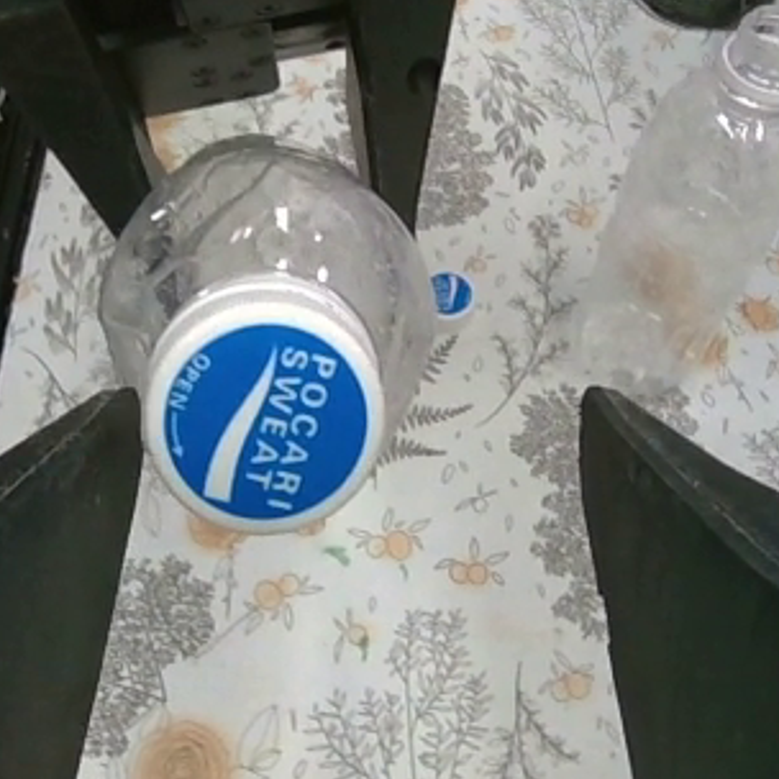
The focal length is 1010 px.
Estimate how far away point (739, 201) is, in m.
0.360
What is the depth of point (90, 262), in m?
0.533
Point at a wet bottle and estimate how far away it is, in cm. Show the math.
Pixel: (711, 183)
Edges: (627, 165), (772, 237)
Span in pixels = √((772 - 627)² + (237 - 165)²) = 162 px
Actual span ≈ 6.0 cm
Depth = focal length × actual span / span in pixels = 1010 × 6.0 / 162 = 37.4 cm
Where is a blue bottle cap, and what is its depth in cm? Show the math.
Pixel: (267, 388)
Edges: (263, 275), (263, 531)
Span in pixels = 531 - 275 = 256 px
Actual span ≈ 3.2 cm
Depth = focal length × actual span / span in pixels = 1010 × 3.2 / 256 = 12.6 cm
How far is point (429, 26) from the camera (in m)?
0.217
